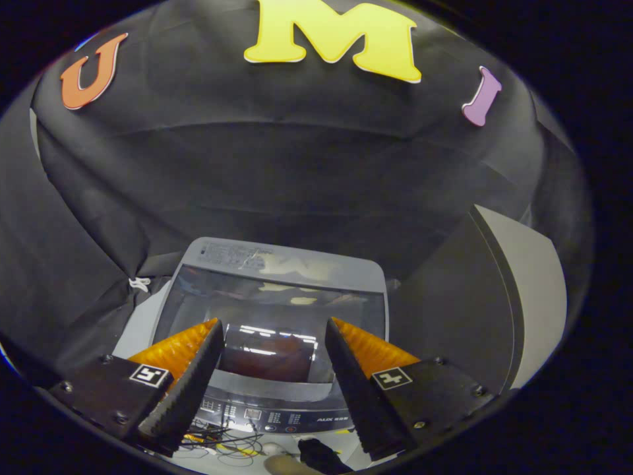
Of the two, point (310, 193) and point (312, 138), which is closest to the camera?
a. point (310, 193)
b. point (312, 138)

b

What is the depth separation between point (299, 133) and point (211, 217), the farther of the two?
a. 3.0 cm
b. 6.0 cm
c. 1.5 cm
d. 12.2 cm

d

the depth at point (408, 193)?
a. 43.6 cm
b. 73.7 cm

a

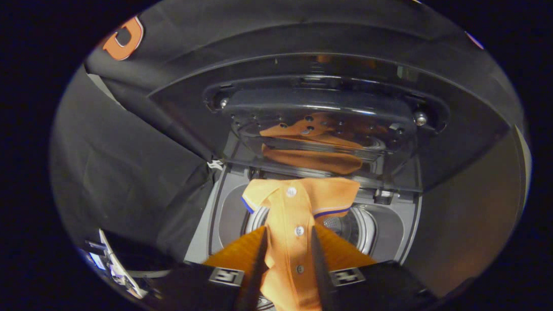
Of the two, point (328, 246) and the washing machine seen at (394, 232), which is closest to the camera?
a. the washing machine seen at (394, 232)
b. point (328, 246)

b

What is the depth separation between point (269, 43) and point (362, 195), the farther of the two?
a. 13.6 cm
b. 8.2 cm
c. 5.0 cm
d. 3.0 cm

a

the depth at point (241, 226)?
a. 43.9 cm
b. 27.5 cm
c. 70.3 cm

b

